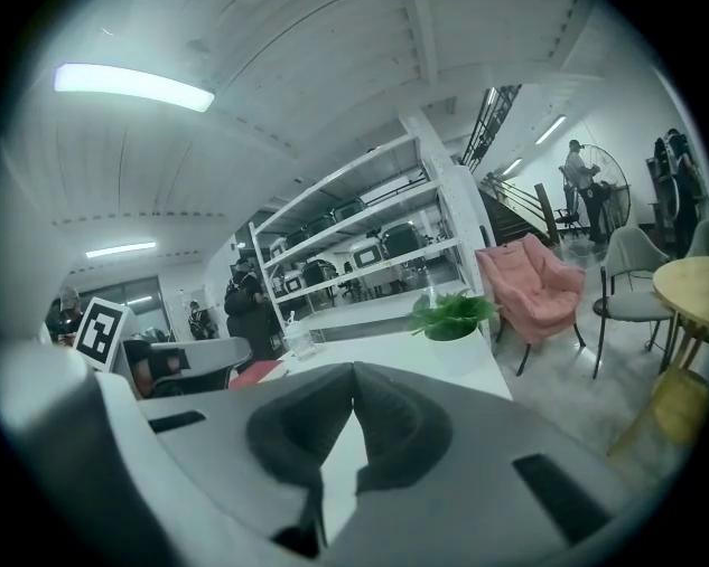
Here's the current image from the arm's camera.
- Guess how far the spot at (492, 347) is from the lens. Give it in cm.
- About 121.0 cm.
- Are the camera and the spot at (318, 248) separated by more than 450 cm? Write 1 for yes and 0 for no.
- 0
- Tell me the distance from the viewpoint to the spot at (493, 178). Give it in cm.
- Somewhere near 370.8 cm.
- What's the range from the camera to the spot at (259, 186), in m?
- I'd say 2.301 m.
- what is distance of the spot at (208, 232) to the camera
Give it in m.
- Maybe 2.765 m.
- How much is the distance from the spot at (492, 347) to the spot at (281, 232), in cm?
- About 263.2 cm, straight-line.
